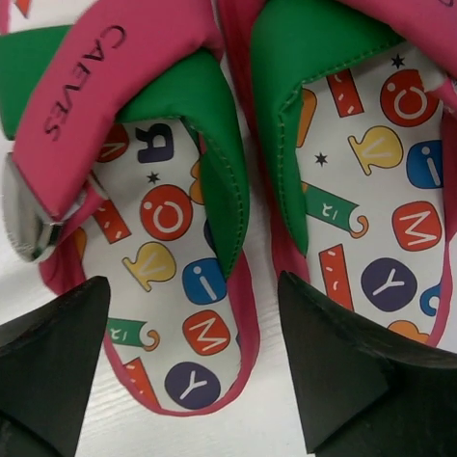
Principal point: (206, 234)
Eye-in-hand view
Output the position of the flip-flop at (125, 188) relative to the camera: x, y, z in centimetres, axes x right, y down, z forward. (-3.8, -2.1, 17.9)
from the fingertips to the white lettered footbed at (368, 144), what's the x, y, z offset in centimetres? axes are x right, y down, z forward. (7.9, -6.0, 2.3)
